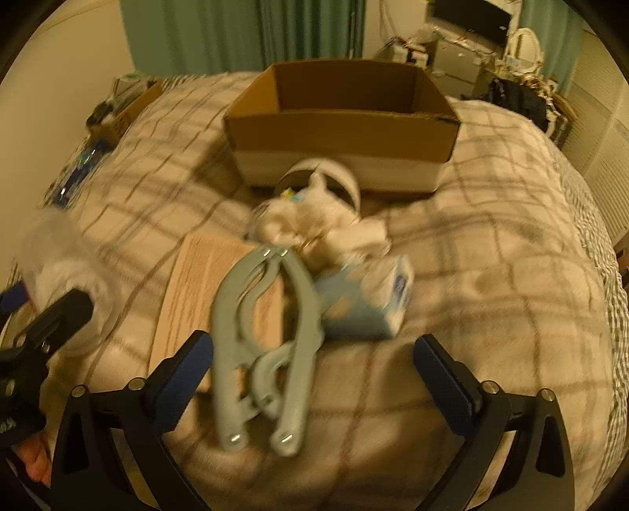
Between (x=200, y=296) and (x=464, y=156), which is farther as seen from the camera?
(x=464, y=156)

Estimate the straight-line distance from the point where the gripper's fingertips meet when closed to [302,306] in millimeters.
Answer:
17

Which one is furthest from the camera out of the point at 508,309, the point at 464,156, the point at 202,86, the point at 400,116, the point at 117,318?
the point at 202,86

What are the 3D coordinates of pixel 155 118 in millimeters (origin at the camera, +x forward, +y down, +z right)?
(278, -236, -258)

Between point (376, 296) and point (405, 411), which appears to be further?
point (376, 296)

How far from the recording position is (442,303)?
125mm

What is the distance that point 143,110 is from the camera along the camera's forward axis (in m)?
0.353

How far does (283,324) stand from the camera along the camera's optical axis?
13.9 centimetres

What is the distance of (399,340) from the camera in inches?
4.54

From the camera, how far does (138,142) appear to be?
25.1 cm

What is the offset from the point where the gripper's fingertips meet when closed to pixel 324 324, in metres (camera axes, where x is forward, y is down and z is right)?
(0.007, -0.002, 0.005)

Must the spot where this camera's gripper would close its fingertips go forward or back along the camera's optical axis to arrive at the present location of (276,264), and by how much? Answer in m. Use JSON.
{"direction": "forward", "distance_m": 0.024}

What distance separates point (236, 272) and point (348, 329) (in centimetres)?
7.4

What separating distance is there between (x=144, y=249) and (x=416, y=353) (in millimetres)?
195

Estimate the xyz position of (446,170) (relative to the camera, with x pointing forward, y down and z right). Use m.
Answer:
(0.258, -0.119, 0.167)

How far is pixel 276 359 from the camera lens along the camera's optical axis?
11.7 cm

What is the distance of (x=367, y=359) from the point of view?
114 millimetres

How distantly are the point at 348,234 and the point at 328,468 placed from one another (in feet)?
0.454

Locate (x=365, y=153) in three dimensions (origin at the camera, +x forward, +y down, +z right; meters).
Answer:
(0.198, -0.099, 0.045)

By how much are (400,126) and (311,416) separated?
0.694ft

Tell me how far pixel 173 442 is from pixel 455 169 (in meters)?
0.376

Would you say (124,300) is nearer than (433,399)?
No

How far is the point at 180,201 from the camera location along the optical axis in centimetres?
20.2

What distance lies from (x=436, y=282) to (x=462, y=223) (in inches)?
2.62

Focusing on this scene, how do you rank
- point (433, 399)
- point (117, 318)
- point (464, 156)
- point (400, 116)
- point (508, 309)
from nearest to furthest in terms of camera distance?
point (433, 399) < point (508, 309) < point (117, 318) < point (400, 116) < point (464, 156)

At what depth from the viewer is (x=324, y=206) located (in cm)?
17.1

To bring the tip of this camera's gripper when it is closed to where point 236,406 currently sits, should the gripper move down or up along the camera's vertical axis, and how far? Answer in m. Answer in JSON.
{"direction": "down", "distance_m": 0.033}
